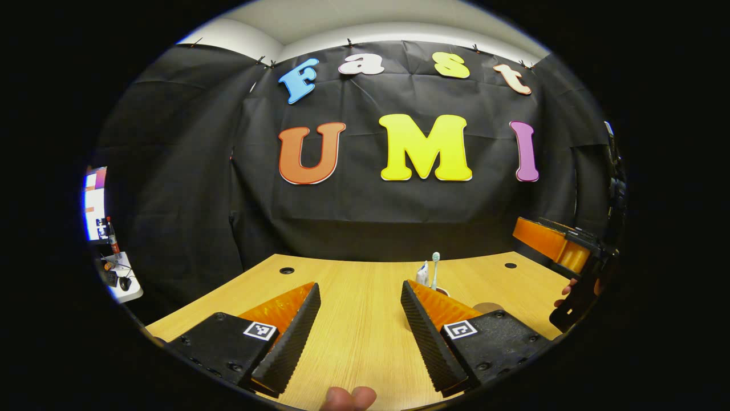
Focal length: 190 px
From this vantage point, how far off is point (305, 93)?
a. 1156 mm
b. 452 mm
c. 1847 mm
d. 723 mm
d. 723 mm
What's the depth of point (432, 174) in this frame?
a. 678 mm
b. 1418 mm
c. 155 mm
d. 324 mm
a. 678 mm
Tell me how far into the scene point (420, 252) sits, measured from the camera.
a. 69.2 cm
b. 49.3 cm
a. 69.2 cm
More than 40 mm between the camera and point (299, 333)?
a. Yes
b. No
a. Yes
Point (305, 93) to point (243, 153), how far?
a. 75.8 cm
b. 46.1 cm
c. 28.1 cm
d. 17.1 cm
b. 46.1 cm
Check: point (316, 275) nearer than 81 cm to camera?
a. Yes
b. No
a. Yes
